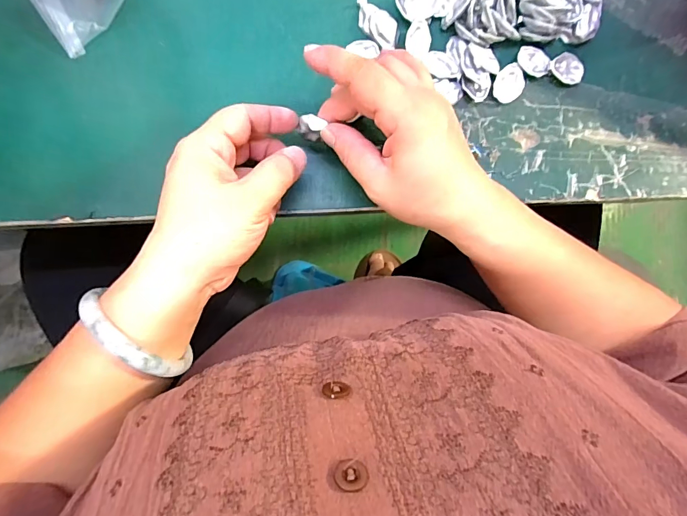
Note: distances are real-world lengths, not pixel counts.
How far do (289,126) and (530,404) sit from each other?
20.9 cm

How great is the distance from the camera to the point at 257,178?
222mm

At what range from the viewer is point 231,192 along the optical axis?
0.216 meters

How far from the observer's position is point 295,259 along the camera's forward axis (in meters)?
0.995

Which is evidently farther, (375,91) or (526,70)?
(526,70)

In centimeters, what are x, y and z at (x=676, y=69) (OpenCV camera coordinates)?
(26.3, -14.8, 31.0)

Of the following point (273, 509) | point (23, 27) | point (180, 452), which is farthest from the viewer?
point (23, 27)

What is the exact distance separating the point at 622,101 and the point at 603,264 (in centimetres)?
14.0

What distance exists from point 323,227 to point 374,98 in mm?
793

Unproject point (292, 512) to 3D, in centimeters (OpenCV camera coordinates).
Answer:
(-1.8, 8.9, 14.0)

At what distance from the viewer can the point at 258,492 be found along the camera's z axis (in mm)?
144

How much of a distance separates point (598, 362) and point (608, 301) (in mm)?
65

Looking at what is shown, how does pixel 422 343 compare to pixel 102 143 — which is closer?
pixel 422 343

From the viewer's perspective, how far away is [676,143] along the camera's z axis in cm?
30.7

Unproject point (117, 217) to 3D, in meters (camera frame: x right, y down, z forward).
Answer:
(-0.156, -0.027, 0.281)

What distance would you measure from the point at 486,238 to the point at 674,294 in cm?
117.0

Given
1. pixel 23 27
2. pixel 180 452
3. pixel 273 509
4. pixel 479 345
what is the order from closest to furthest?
pixel 273 509, pixel 180 452, pixel 479 345, pixel 23 27

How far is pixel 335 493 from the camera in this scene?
0.147 meters

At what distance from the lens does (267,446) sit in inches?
6.21

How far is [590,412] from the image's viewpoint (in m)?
0.161

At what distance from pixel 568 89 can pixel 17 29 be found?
39.6cm

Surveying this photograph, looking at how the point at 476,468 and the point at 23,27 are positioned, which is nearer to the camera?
the point at 476,468

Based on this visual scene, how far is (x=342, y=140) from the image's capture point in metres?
0.246
